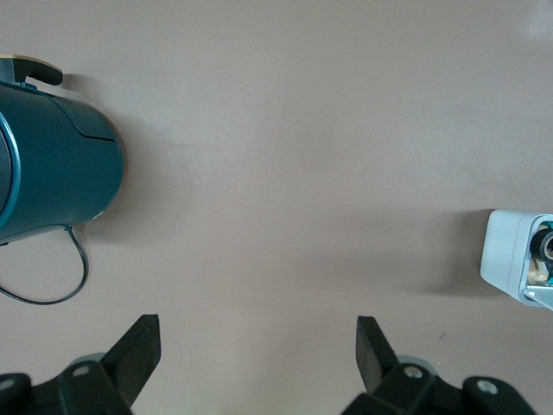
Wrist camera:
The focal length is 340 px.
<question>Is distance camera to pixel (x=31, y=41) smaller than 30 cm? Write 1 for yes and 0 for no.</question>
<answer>0</answer>
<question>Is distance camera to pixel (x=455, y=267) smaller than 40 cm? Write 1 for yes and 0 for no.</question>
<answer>0</answer>
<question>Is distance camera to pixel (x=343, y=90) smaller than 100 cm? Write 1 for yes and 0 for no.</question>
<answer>1</answer>
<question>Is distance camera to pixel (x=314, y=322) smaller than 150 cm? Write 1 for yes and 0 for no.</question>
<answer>1</answer>
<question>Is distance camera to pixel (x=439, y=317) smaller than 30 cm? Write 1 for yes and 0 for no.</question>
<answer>0</answer>
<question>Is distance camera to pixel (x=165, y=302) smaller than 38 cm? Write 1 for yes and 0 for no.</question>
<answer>0</answer>
